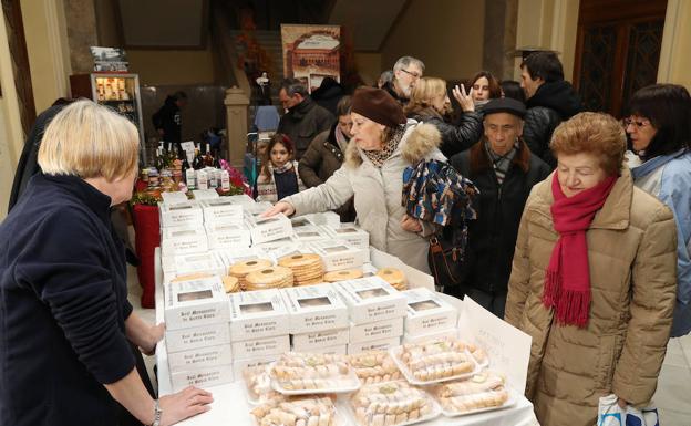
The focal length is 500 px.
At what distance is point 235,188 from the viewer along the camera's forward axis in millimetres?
4258

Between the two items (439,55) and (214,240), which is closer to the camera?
(214,240)

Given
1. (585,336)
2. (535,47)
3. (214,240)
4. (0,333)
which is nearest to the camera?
(0,333)

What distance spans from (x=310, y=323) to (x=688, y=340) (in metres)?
3.44

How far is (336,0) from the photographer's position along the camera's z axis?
11.2m

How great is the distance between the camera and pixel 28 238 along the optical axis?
114 centimetres

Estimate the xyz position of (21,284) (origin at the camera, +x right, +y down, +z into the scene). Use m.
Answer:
(-0.74, 0.16, 1.14)

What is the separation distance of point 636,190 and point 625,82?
5416mm

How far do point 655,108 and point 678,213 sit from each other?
46 centimetres

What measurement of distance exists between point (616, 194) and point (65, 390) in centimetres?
172

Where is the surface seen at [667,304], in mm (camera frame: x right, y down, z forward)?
(1026, 293, 1598)

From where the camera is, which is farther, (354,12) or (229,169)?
(354,12)

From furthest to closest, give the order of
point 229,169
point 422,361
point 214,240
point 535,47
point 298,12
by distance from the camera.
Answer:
1. point 298,12
2. point 535,47
3. point 229,169
4. point 214,240
5. point 422,361

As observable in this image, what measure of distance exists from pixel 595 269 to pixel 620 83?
554 cm

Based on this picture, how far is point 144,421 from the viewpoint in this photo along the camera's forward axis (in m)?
1.31

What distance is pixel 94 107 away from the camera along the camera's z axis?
1.29 metres

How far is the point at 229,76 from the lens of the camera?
11328 millimetres

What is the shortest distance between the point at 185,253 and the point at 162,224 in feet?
1.20

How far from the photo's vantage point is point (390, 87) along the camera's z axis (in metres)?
4.32

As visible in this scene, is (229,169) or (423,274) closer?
(423,274)

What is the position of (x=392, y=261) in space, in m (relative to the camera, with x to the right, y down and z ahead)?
(0.19, 0.20, 2.06)

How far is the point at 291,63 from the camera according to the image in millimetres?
8531

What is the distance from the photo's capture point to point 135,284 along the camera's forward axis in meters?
4.79
